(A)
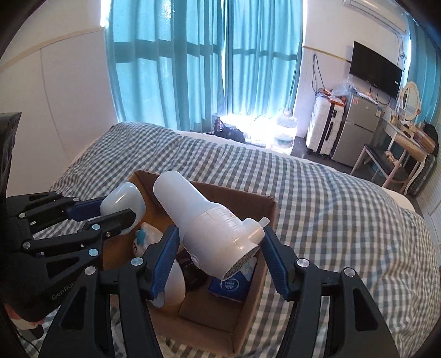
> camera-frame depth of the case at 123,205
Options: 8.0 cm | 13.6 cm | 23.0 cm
13.6 cm
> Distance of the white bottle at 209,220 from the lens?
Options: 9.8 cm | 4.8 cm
9.8 cm
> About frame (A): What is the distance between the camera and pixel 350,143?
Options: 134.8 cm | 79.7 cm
134.8 cm
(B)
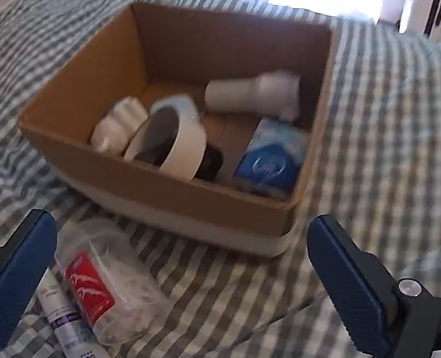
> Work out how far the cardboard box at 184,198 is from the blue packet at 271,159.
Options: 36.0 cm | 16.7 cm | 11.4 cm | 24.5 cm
11.4 cm
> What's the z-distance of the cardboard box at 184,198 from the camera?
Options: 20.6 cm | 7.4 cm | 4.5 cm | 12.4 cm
20.6 cm
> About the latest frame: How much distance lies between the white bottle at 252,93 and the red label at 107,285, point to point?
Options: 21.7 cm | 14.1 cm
21.7 cm
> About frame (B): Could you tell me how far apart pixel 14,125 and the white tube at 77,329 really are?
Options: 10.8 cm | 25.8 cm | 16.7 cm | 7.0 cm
25.8 cm
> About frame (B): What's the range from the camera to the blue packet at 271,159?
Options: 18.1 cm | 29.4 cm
29.4 cm
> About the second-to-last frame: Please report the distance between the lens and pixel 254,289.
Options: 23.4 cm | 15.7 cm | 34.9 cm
15.7 cm
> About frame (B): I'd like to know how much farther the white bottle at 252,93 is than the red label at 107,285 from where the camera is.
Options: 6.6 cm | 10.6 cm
10.6 cm
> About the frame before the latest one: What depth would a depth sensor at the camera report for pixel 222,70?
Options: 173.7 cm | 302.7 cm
173.7 cm
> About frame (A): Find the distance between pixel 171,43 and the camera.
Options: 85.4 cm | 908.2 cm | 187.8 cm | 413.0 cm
85.4 cm
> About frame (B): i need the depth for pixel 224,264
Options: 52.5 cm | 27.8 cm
27.8 cm
